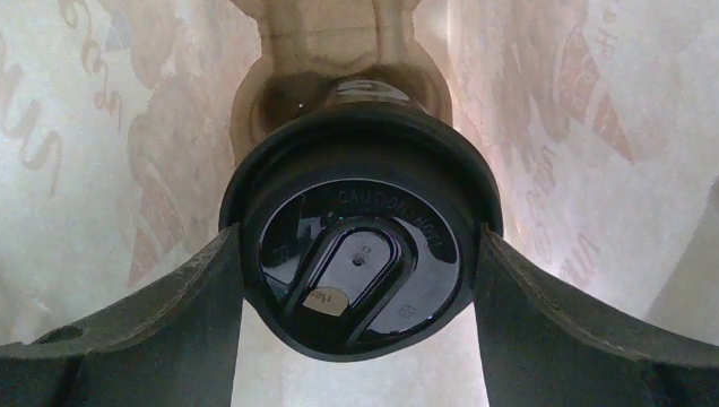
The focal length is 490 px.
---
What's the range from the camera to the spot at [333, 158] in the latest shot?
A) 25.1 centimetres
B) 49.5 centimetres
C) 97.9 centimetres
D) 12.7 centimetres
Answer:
D
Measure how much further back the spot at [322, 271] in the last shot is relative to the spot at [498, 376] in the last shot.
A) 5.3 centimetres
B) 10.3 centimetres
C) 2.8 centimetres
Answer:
C
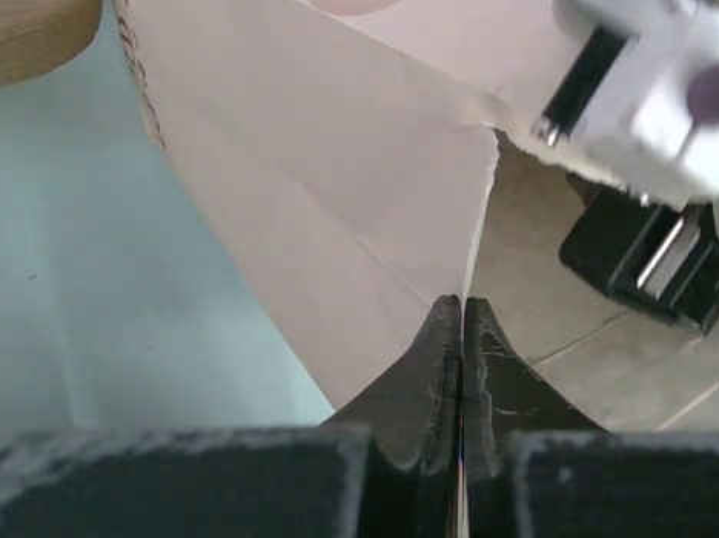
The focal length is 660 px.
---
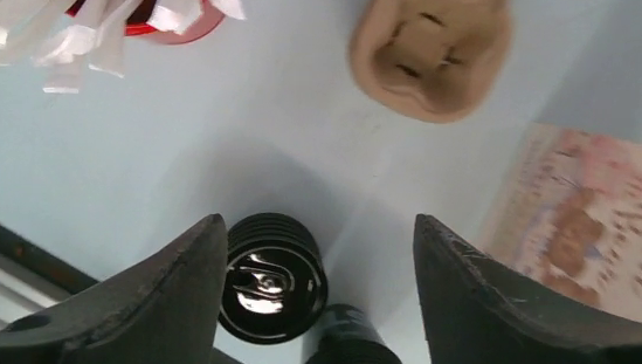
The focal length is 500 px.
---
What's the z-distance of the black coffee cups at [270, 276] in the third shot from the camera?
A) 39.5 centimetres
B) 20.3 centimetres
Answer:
A
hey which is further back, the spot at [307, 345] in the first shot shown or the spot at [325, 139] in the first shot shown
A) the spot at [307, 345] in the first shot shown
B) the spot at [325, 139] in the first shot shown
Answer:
A
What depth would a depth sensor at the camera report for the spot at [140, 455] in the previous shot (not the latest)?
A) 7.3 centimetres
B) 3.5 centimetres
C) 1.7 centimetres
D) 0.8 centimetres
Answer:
B
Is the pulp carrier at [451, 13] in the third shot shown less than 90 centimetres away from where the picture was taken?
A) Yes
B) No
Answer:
A
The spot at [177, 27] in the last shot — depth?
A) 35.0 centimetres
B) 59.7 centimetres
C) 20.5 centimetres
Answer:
C
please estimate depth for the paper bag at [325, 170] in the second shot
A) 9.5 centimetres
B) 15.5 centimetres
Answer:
B
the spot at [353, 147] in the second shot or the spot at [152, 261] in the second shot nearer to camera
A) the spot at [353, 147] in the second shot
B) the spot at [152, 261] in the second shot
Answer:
A
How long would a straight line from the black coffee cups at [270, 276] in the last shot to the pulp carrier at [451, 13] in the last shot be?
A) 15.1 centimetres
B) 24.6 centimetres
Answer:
B
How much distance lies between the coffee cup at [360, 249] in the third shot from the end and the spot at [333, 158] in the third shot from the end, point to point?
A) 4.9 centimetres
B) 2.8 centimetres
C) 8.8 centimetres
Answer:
B
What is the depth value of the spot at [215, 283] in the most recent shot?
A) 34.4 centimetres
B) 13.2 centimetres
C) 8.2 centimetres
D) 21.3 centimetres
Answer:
B
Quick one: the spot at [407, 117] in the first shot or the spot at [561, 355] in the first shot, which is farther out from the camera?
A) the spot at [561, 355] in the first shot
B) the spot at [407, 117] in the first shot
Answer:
B
